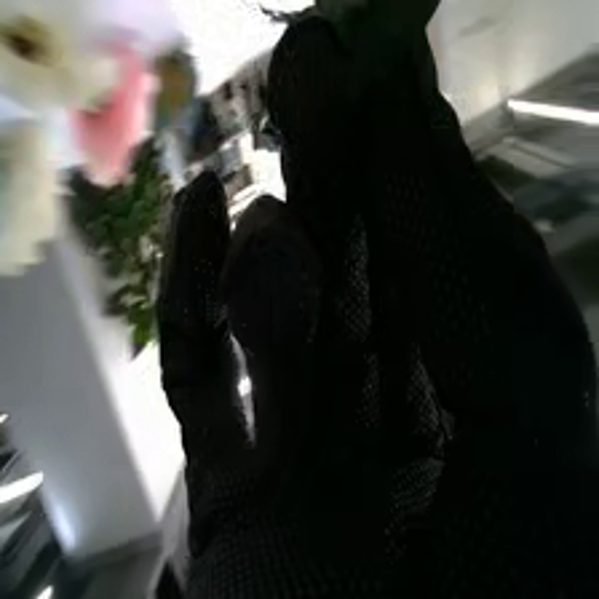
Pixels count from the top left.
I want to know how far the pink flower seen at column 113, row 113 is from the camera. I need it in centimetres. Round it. 17 cm
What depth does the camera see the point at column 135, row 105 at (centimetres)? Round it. 18 cm
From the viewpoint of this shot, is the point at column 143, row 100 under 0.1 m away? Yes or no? No
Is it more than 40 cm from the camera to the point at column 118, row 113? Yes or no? No
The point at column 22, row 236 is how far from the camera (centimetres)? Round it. 20 cm
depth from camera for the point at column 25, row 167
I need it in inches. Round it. 8 in
